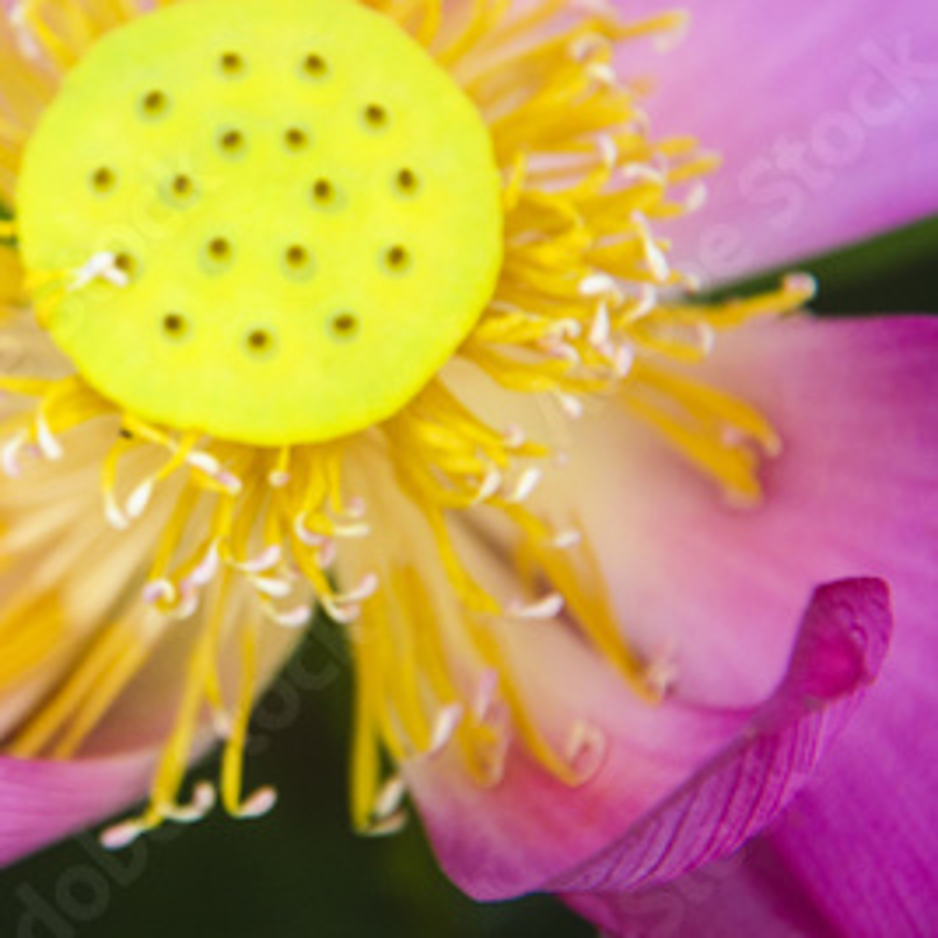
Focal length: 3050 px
(1) What's the z-distance of the yellow seed pod seen at (260,215) from the camera? Use a full sentence.
Solution: The camera is separated from the yellow seed pod seen at (260,215) by 0.197m.
